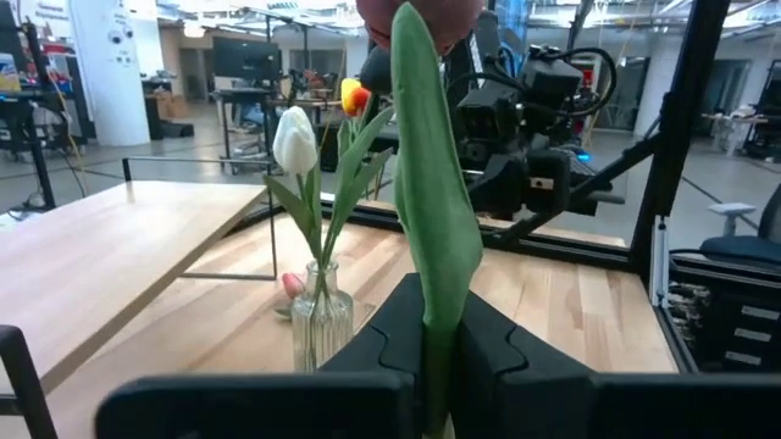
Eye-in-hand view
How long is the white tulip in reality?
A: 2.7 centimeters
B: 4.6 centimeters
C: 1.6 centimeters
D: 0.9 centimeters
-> B
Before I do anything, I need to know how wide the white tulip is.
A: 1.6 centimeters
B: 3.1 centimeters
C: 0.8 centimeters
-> B
